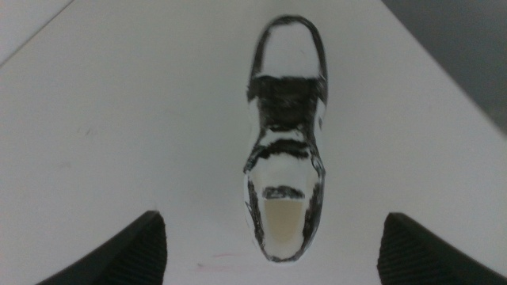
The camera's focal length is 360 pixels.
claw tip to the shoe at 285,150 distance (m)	0.097
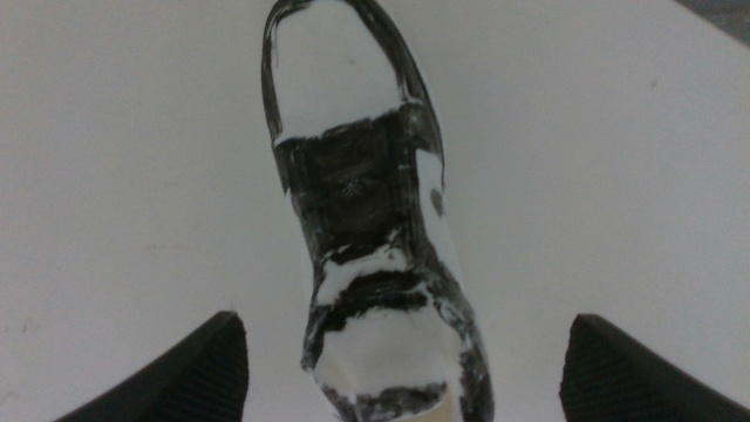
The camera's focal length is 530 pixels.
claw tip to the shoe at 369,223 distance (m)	0.047
